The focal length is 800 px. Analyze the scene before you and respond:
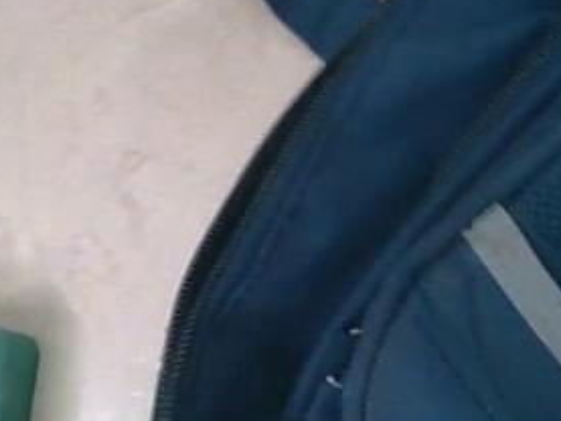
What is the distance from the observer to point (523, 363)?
149 millimetres

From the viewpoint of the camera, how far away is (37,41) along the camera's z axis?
0.904 feet

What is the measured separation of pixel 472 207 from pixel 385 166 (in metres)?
0.019

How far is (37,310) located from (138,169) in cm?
5.6

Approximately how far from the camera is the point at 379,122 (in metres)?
0.161

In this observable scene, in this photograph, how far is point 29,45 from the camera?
276 mm

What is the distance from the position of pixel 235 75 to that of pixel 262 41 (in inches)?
0.52

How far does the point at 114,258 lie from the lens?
0.245 m

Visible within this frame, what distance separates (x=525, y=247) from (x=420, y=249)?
0.062 ft

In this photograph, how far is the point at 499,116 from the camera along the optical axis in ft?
0.505

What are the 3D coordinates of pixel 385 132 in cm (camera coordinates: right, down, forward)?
(2.1, -1.5, 16.1)

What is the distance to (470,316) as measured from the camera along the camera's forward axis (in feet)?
0.502

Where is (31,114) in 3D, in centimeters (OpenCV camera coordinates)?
(-8.6, -3.3, 26.9)

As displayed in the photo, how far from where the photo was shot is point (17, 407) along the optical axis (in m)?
0.233

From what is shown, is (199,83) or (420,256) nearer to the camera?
(420,256)

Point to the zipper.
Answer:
(167, 401)
